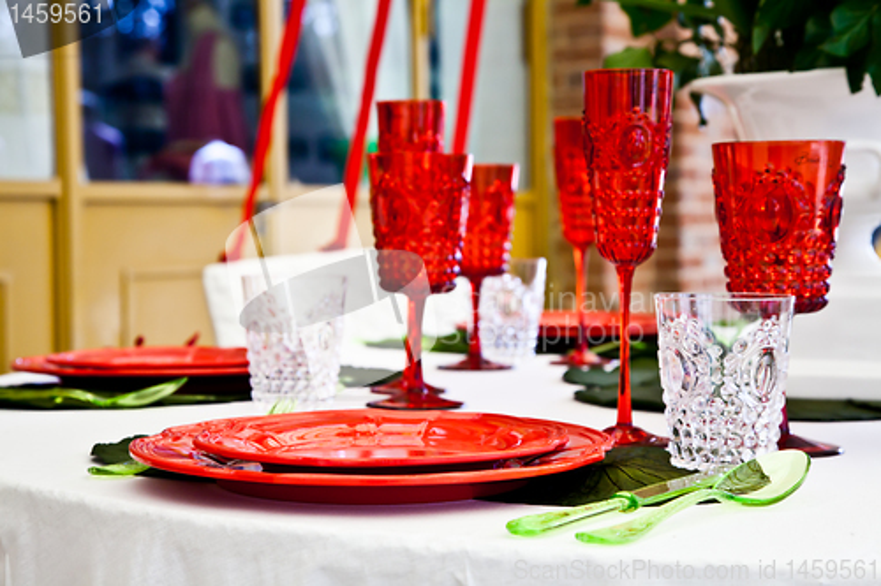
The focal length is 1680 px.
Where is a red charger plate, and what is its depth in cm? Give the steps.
Location: (365, 484)
Edges: (133, 456), (598, 460)
Apparent span = sqrt((598 - 133)^2 + (460 - 456)^2) = 465 px
Real span: about 25.9 cm
Distance from the camera = focal length * real span / apparent span = 1680 * 25.9 / 465 = 93.6 cm
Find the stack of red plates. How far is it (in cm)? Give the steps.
Location: (374, 454)
Edges: (134, 454), (610, 444)
Apparent span = sqrt((610 - 134)^2 + (454 - 444)^2) = 476 px
Real span: about 27.8 cm
Distance from the camera = focal length * real span / apparent span = 1680 * 27.8 / 476 = 98.1 cm
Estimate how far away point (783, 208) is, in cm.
113.5
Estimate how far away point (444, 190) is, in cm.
130.6
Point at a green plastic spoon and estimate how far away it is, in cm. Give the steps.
Location: (725, 490)
Edges: (580, 541), (809, 463)
Apparent span = sqrt((809 - 580)^2 + (541 - 463)^2) = 242 px
Real span: about 13.8 cm
Distance from the camera = focal length * real span / apparent span = 1680 * 13.8 / 242 = 95.8 cm
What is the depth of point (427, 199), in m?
1.30
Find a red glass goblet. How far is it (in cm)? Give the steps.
Location: (628, 189)
Edges: (628, 69), (628, 442)
Apparent span = 442 - 69 = 373 px
Real span: about 25.6 cm
Distance from the camera = focal length * real span / apparent span = 1680 * 25.6 / 373 = 115.3 cm
